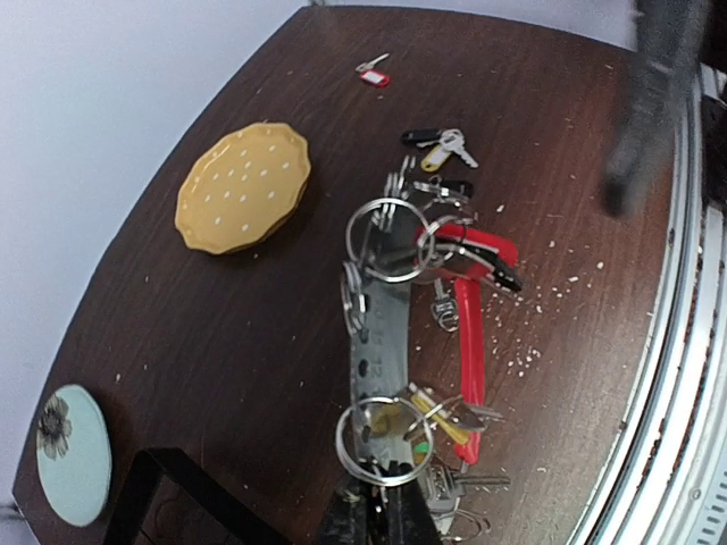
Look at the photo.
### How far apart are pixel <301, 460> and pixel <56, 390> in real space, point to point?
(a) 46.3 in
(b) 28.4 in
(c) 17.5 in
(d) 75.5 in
(c) 17.5 in

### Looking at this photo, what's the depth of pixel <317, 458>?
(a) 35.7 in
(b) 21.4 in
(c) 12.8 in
(c) 12.8 in

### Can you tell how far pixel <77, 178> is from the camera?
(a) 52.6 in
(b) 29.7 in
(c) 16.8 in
(c) 16.8 in

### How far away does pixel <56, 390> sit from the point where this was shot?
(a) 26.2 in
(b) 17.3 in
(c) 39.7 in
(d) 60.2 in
(b) 17.3 in

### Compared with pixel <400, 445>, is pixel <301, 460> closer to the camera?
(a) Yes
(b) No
(b) No

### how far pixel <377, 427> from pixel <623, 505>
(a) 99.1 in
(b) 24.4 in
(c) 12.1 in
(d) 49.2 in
(c) 12.1 in

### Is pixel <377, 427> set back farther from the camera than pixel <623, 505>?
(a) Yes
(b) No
(b) No

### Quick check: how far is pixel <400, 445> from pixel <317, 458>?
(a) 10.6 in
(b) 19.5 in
(a) 10.6 in

